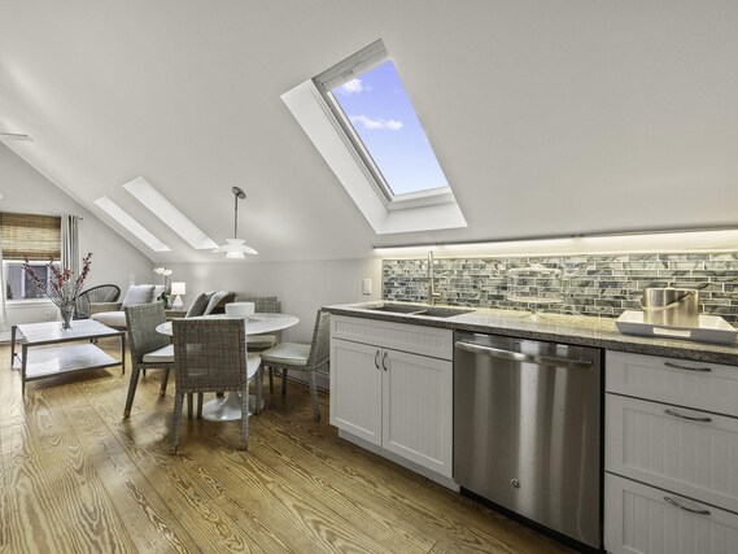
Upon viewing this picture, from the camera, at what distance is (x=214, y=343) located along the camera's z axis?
2383 millimetres

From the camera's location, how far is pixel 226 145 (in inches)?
116

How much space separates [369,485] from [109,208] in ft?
19.0

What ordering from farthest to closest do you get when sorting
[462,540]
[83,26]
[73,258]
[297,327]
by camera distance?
[73,258], [297,327], [83,26], [462,540]

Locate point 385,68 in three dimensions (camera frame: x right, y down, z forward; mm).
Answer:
(102, -1252, 2266)

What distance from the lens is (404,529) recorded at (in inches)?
66.3

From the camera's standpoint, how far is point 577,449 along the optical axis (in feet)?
4.92

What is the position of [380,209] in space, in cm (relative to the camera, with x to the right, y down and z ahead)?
(9, -53, 294)

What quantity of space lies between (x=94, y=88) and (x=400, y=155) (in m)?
2.55

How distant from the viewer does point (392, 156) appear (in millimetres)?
2707

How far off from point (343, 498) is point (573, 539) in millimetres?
1037

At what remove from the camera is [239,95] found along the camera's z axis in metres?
2.44

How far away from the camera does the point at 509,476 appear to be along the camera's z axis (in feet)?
5.59

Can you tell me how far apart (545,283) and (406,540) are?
1541mm

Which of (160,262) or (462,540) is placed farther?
(160,262)

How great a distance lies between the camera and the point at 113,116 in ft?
10.9

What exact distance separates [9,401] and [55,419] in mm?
779

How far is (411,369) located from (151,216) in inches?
173

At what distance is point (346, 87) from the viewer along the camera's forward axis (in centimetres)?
241

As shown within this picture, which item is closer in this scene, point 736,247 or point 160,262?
point 736,247

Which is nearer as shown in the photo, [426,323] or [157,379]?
[426,323]

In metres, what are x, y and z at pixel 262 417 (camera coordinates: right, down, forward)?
(-0.81, 1.07, 2.90)

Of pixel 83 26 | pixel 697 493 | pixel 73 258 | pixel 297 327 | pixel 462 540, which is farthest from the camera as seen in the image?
pixel 73 258
